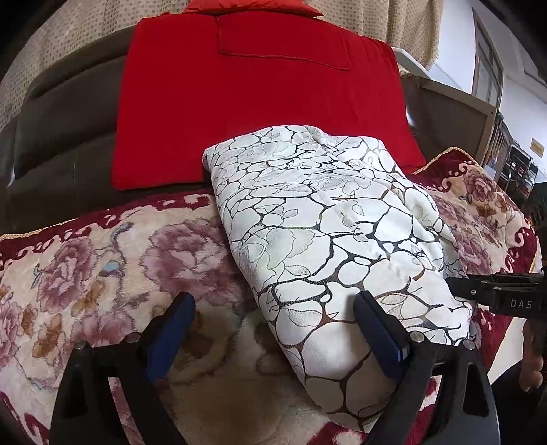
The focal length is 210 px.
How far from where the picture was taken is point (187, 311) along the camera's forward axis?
101 mm

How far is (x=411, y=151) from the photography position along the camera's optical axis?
21.02 inches

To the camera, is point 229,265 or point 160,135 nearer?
point 229,265

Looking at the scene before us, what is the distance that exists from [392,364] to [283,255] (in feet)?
0.318

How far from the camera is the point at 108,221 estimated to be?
0.262 m

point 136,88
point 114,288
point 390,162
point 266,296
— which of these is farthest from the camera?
point 136,88

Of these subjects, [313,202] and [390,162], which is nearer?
[313,202]

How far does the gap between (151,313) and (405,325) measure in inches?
7.59

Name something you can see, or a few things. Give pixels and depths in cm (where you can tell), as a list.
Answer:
- floral sofa blanket (85, 260)
- red cushion cover (260, 96): 39.2 cm
- beige curtain (68, 45)
- large garment (328, 233): 14.6 cm

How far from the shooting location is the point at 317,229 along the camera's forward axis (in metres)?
0.150

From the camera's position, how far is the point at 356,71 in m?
0.444

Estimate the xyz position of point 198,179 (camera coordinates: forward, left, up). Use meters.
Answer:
(0.371, 0.140, 0.106)

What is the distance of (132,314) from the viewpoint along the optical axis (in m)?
0.149

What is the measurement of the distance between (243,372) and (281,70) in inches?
22.29

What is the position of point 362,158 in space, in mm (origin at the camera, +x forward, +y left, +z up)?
(238, -115, 98)

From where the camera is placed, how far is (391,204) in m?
0.158

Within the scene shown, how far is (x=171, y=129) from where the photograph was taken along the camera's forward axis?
34.1 cm

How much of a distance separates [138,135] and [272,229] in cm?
36.3
